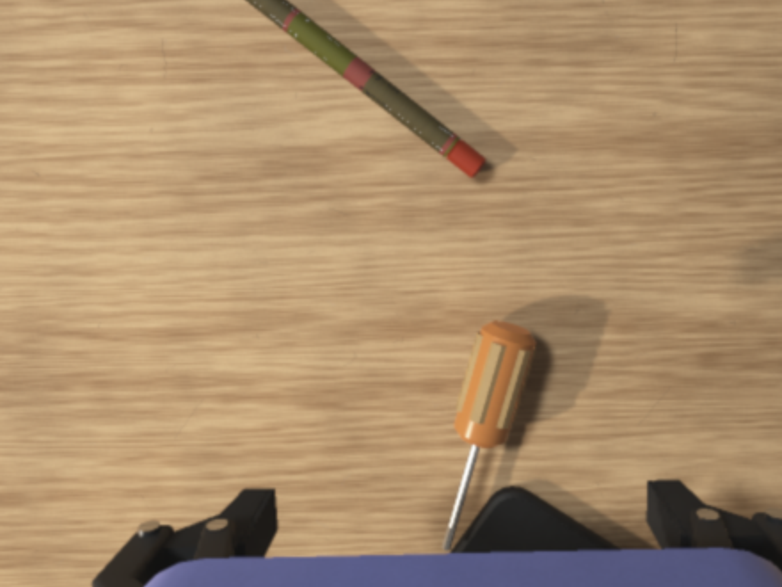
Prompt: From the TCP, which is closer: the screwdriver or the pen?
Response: screwdriver

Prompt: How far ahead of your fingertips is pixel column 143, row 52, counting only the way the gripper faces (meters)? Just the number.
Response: 0.091

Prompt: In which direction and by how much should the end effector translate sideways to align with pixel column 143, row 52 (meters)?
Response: left by 0.114

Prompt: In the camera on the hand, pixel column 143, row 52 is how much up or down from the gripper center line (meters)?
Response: up by 0.126

